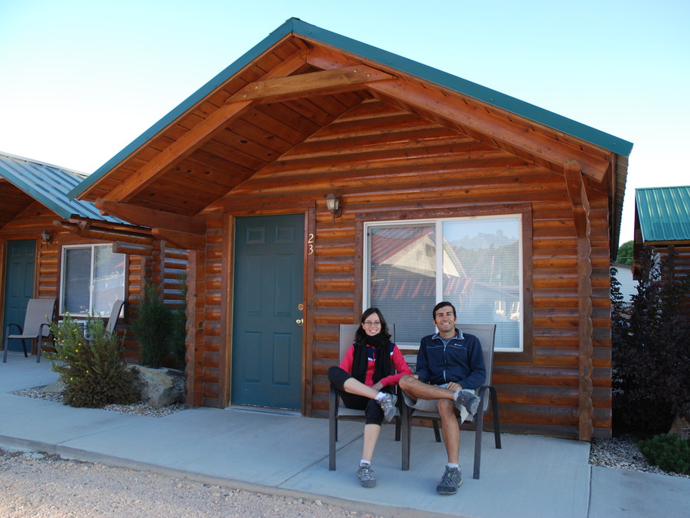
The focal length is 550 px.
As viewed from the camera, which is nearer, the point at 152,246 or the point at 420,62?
the point at 420,62

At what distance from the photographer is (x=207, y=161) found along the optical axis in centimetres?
540

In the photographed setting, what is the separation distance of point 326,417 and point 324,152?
270 centimetres

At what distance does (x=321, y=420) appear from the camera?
5.42m

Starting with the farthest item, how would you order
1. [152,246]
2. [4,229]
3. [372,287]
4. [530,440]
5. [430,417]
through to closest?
[4,229]
[152,246]
[372,287]
[530,440]
[430,417]

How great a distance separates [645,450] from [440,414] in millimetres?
1846

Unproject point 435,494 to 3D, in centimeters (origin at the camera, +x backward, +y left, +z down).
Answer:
(-340, -57, 146)

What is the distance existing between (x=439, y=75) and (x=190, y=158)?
2585mm

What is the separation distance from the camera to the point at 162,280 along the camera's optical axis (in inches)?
356

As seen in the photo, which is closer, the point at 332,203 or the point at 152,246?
the point at 332,203

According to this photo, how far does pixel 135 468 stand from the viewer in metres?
4.05

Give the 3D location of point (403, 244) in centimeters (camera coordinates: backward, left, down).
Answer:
(-537, -57, -14)

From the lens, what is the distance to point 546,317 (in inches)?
187

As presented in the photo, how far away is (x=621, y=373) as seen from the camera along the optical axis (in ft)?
16.7

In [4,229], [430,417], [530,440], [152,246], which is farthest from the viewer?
[4,229]

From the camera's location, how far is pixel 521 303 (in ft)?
15.9

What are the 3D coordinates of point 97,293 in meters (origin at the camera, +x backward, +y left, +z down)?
(-9.71, 4.35, 0.61)

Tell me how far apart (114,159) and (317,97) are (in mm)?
1916

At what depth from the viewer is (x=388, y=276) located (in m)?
5.40

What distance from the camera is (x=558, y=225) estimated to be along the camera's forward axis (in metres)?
4.78

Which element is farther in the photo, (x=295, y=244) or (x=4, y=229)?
(x=4, y=229)

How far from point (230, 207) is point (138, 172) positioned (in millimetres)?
1131

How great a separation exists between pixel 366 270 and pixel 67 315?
3.75 meters
